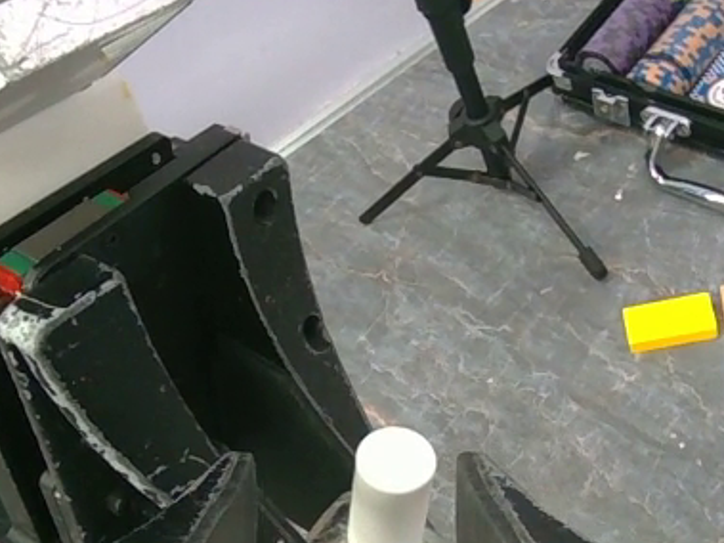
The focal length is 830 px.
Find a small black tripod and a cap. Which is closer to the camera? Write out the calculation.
Small black tripod: at (476, 106), depth ≈ 51.9 cm
Cap: at (392, 498), depth ≈ 15.6 cm
Depths: 15.6 < 51.9
Closer: cap
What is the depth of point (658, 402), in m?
0.478
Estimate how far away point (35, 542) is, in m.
0.197
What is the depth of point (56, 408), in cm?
15.4
